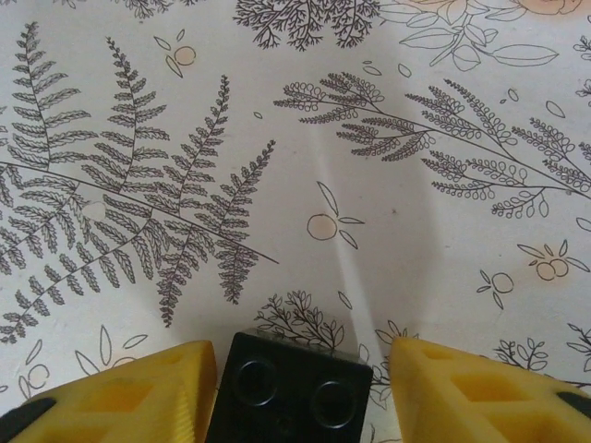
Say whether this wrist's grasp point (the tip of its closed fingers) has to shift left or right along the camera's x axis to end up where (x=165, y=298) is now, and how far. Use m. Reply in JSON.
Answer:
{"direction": "left", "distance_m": 0.038}

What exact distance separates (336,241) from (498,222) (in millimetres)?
47

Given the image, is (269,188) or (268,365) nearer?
(268,365)

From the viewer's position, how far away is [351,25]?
12.0cm

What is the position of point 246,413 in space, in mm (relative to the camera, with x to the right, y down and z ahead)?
(-12, 45, 83)

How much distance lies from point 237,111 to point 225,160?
17 millimetres

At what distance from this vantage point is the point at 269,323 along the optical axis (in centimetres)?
9.8

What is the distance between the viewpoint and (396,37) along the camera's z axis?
0.388 ft

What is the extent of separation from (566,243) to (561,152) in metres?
0.028

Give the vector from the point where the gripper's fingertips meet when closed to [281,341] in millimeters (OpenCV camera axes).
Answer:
(-6, -3, 4)

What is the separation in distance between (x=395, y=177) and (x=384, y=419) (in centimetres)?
6.6

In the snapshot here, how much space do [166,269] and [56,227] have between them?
3.7cm

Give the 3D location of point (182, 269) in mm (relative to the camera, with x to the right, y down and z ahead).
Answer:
(-33, 14, 102)

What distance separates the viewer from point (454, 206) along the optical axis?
4.10 inches

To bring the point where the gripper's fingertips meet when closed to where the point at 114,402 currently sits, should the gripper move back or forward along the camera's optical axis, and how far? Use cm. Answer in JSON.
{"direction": "back", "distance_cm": 2.2}

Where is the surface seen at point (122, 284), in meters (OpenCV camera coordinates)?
(-0.050, 0.018, 0.102)

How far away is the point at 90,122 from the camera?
114mm

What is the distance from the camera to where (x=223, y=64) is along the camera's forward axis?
0.118 m

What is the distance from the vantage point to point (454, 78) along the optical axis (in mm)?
114

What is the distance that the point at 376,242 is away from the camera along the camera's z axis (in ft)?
0.336

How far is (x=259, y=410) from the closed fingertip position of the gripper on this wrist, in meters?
0.017

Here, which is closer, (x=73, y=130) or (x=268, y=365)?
(x=268, y=365)

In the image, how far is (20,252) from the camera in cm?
10.5

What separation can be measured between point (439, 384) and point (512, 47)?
109 mm
